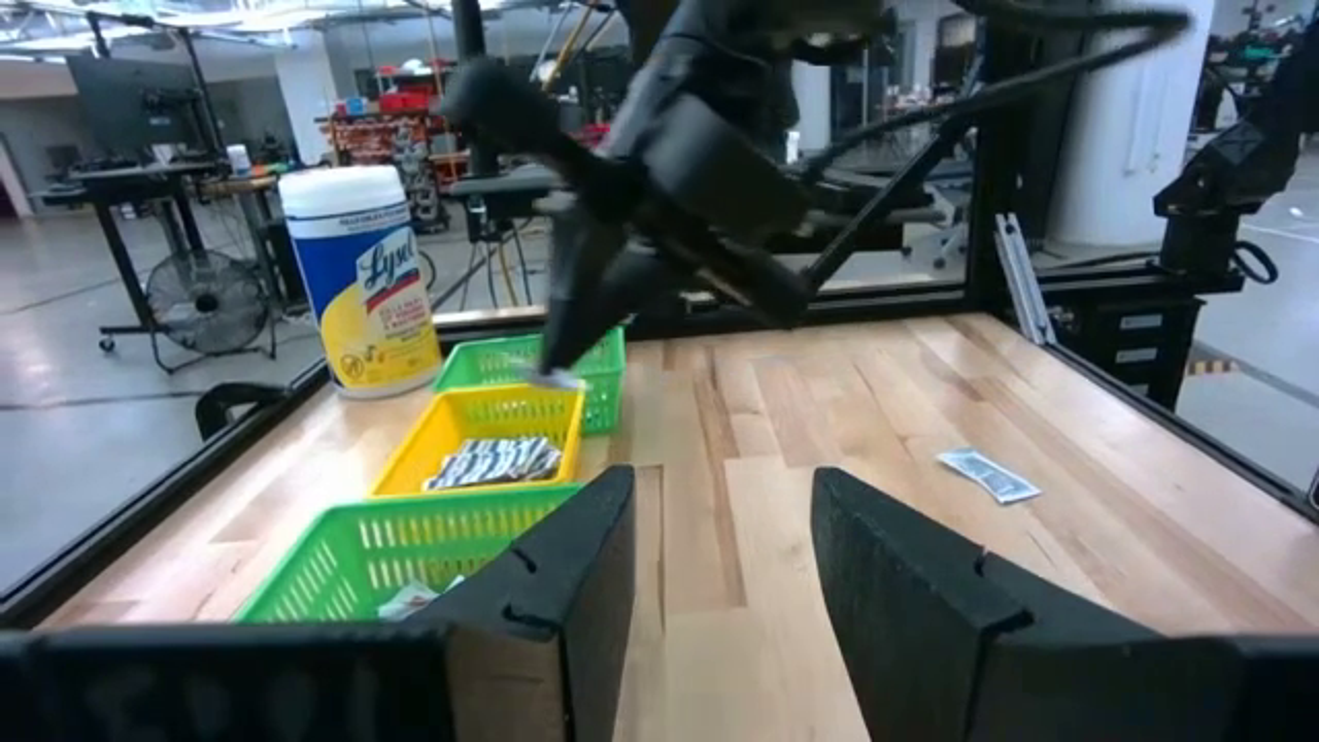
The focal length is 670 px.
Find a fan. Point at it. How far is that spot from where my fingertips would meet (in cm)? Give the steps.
Where the fingertips would meet: pixel (728, 495), depth ~ 11.0 cm
Fan: pixel (203, 289), depth ~ 336.4 cm
Ahead = object depth - fingertip depth = 336.4 - 11.0 = 325.4 cm
Right of the fingertips ~ -236.4 cm
Down from the fingertips ~ -46.9 cm
Distance = sqrt(ahead**2 + right**2 + down**2) = sqrt(325.4**2 + (-236.4)**2 + (-46.9)**2) = 404.9 cm
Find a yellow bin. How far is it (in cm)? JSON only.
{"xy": [520, 411], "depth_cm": 56.5}
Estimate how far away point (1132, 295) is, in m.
0.788
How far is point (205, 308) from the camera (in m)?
3.368
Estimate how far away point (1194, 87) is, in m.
3.200
